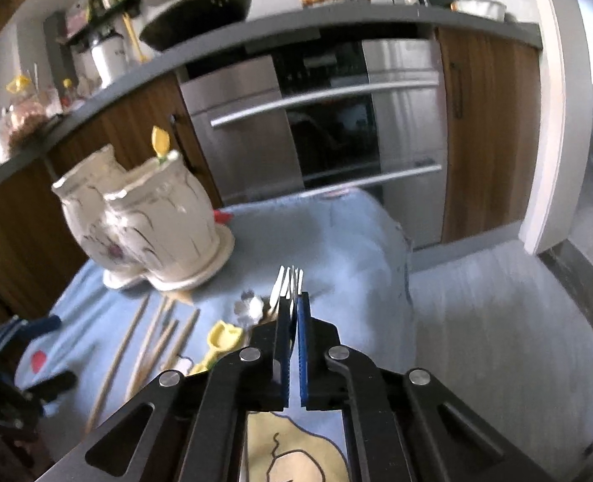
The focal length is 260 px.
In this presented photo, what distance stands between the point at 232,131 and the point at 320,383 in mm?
543

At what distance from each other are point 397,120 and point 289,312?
56.3 centimetres

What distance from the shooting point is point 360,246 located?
226mm

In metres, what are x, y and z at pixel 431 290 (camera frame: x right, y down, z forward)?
(0.442, 0.163, 0.758)

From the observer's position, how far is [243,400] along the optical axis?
64 millimetres

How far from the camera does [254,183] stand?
594 mm

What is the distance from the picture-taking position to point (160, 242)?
188mm

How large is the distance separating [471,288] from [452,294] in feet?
0.259

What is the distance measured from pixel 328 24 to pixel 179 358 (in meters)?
0.574

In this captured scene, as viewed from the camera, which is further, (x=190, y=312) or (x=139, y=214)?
(x=190, y=312)

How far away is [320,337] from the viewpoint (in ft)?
0.304

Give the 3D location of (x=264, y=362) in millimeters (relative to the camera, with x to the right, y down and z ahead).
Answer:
(-11, 40, 79)

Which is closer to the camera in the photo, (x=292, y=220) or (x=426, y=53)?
(x=292, y=220)

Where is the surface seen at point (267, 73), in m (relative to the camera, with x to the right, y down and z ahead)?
(-0.060, -0.342, 0.448)

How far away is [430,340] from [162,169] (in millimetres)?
745

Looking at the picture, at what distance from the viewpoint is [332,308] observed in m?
0.183

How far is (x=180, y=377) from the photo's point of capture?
0.216 ft

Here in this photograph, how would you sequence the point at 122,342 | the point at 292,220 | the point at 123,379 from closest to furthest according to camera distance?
the point at 123,379, the point at 122,342, the point at 292,220

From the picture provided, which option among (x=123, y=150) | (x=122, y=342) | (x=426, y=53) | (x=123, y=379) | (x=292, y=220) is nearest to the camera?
(x=123, y=379)

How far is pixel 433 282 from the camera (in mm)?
781

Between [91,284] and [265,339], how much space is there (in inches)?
13.14

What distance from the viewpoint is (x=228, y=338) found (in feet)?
0.588

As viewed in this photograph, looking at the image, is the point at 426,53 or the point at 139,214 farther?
the point at 426,53
